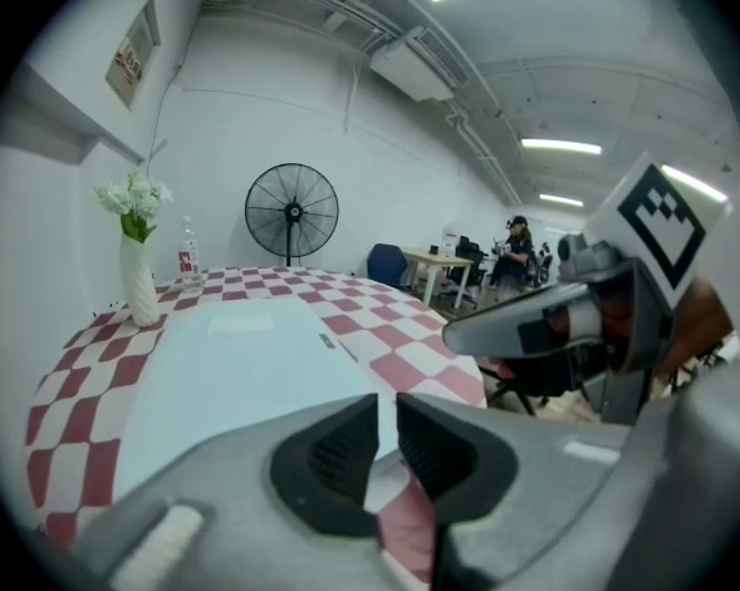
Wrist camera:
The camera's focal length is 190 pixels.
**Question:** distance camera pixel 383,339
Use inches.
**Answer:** 14.9 in.

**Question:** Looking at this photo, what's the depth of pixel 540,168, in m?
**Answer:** It's about 3.340 m away.

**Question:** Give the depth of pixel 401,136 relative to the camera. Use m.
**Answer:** 2.113 m, roughly.

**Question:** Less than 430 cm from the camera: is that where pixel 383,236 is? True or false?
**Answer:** True

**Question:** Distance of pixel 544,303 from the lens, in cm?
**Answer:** Pixel 544,303 sits about 8.1 cm away.

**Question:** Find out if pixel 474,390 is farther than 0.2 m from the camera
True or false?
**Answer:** True

